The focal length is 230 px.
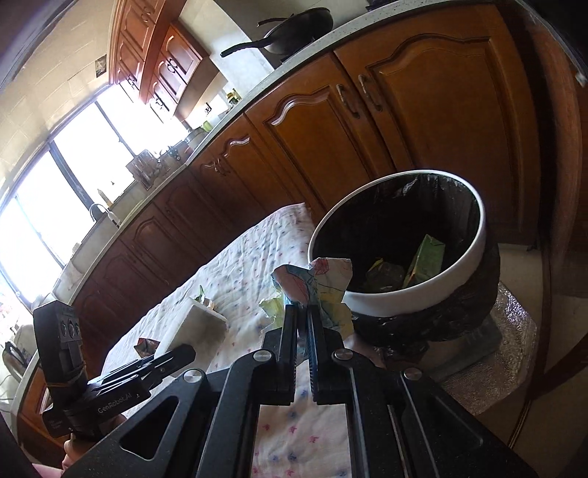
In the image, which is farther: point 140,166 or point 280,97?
point 140,166

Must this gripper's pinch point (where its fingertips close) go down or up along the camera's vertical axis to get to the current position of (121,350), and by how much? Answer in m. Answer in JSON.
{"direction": "down", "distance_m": 0.260}

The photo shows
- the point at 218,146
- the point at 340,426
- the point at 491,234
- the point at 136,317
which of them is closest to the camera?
the point at 340,426

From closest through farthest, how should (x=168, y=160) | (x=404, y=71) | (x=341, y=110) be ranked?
(x=404, y=71) → (x=341, y=110) → (x=168, y=160)

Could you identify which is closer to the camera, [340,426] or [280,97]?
[340,426]

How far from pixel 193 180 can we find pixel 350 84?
130.2cm

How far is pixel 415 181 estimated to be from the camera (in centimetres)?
25.1

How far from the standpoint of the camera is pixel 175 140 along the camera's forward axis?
1660 millimetres

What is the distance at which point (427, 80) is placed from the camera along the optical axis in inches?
12.68

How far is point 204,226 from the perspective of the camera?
1.507m

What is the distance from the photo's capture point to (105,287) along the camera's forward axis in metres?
1.063

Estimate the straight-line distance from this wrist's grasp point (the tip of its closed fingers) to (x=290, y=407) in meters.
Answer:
0.096

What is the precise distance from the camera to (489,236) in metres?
0.158

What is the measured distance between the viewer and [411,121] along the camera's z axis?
43.4 cm

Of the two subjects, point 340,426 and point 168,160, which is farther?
point 168,160

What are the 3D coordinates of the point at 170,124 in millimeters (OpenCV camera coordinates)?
(-1187, -1193, 1612)

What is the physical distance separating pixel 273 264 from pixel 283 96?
0.555m

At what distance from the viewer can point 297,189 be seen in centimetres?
92.3

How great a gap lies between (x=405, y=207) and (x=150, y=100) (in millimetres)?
2220

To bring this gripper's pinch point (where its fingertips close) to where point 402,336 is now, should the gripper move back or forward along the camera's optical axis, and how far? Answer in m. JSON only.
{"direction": "forward", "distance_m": 0.031}

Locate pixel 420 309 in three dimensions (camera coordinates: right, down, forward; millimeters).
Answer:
(92, 44, 150)

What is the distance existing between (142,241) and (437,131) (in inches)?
62.66

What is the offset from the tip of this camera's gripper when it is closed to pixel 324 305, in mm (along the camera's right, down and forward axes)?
(15, -5, 3)

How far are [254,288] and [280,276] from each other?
0.193 meters

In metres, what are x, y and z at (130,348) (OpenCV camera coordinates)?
(-0.454, 0.261, 0.447)

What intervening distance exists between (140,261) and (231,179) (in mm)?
808

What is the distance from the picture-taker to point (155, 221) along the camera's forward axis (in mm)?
1275
